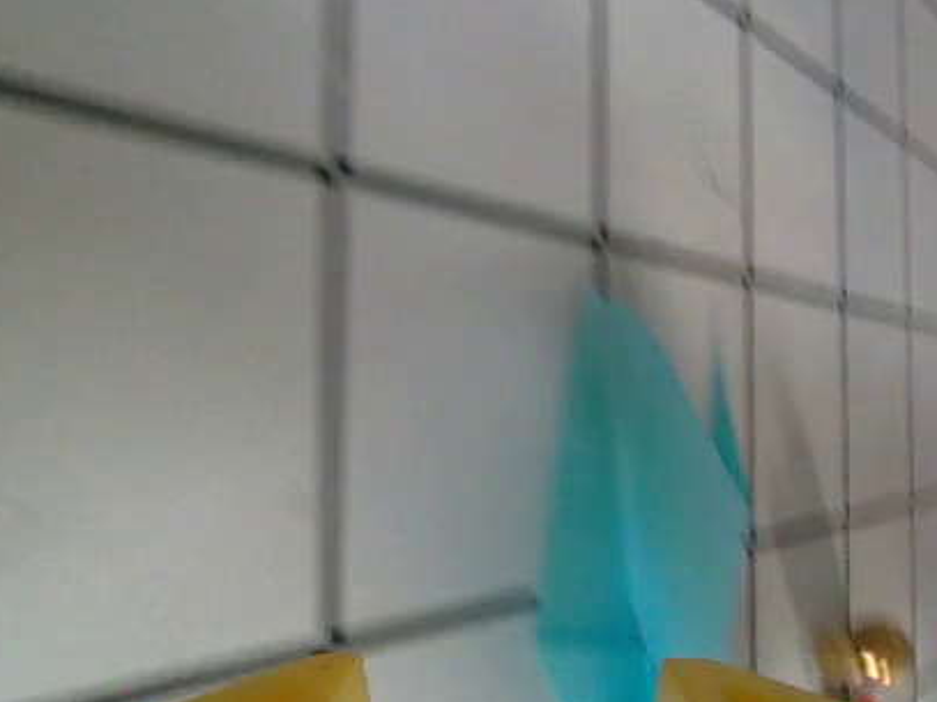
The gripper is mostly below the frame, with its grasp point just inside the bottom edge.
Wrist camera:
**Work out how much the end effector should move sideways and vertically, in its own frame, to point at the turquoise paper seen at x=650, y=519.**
Right: 4.6 centimetres; down: 9.6 centimetres.

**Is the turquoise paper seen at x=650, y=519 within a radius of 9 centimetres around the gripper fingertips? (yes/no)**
No.

